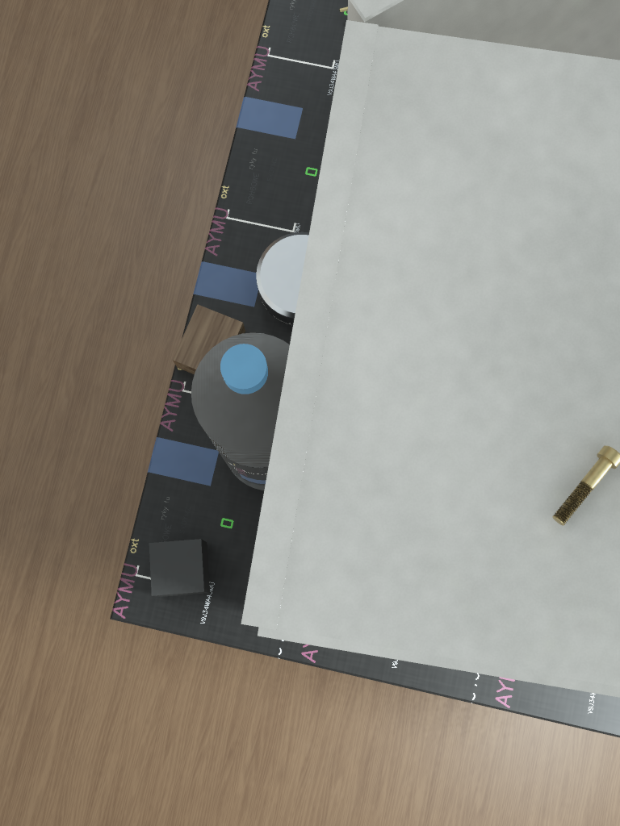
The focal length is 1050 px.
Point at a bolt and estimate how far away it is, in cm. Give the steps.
Location: (588, 483)
Opposite edges: (556, 521), (615, 450)
Size in pixels = sqrt((615 - 556)^2 + (521 - 450)^2) = 92 px
Actual size ≈ 3.7 cm
Distance from the camera = focal length * actual size / size in pixels = 1050 * 3.7 / 92 = 42.2 cm
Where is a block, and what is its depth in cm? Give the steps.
Location: (179, 568)
Opposite edges: (150, 569), (207, 566)
Size in pixels = sqrt((207 - 150)^2 + (569 - 566)^2) = 57 px
Actual size ≈ 5.0 cm
Distance from the camera = focal length * actual size / size in pixels = 1050 * 5.0 / 57 = 92.1 cm
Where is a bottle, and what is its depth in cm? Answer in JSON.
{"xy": [241, 401], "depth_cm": 69.9}
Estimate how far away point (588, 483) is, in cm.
41.6
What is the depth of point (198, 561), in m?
0.914
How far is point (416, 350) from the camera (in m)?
0.436
